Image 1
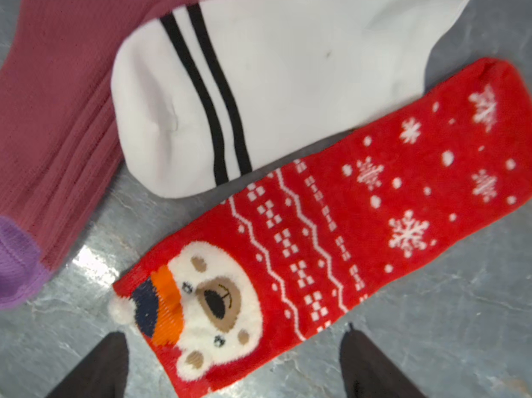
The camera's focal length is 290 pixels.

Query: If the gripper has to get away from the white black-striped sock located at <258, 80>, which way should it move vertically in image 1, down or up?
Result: down
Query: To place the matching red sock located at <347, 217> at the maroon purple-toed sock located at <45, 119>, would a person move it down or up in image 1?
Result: up
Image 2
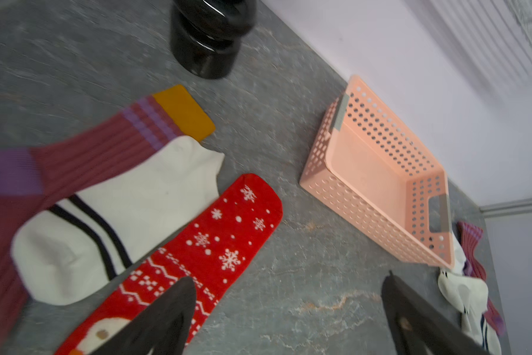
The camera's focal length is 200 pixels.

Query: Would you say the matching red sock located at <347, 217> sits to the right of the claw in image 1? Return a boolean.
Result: true
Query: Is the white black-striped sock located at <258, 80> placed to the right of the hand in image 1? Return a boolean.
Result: true
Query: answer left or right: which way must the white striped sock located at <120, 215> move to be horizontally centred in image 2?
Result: right
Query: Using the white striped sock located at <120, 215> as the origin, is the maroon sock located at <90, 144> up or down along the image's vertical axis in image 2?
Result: up
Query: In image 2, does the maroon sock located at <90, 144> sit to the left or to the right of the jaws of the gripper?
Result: left
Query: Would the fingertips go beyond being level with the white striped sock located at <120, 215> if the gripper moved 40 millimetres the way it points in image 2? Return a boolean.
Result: false
